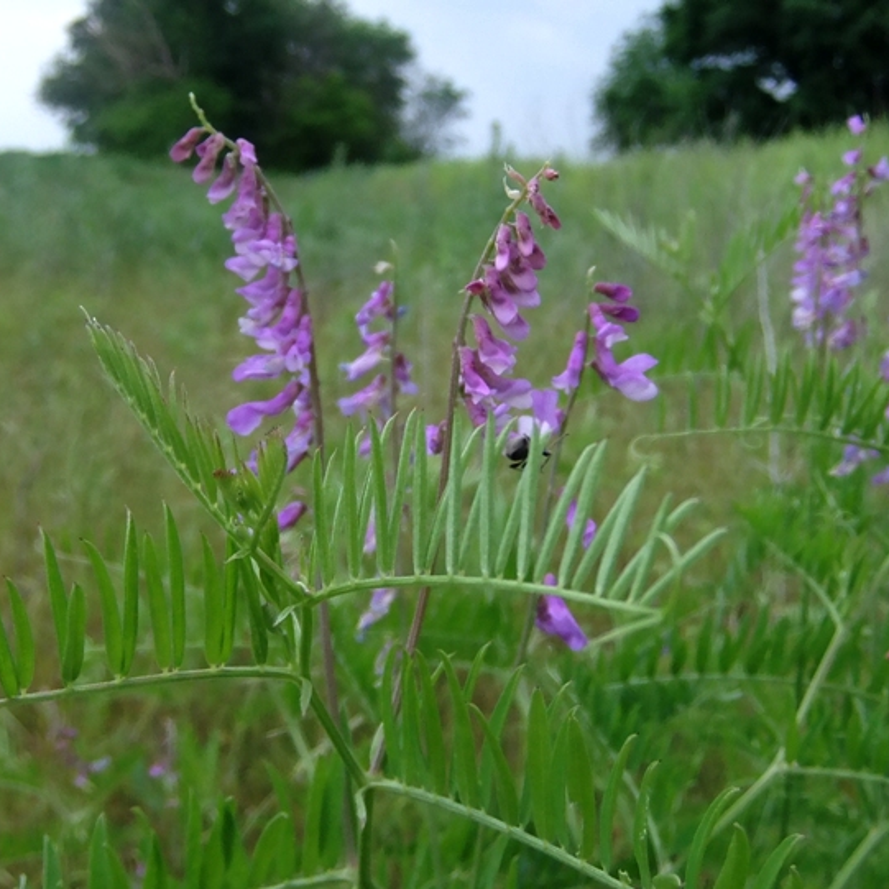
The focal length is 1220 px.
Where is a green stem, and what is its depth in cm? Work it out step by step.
Location: (498, 829)
Edges: (377, 779), (626, 884)
Size in pixels = √((626 - 377)² + (884 - 779)²) = 270 px
True size ≈ 3.5 cm
Distance = focal length × true size / size in pixels = 1220 × 3.5 / 270 = 15.8 cm
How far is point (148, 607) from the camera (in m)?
0.16
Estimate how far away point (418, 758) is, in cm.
16.4
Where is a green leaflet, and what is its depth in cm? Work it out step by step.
Location: (130, 595)
Edges: (127, 674), (130, 510)
Size in pixels = √((130 - 127)² + (674 - 510)²) = 164 px
True size ≈ 2.1 cm
Distance = focal length × true size / size in pixels = 1220 × 2.1 / 164 = 15.6 cm
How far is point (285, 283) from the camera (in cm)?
22.5
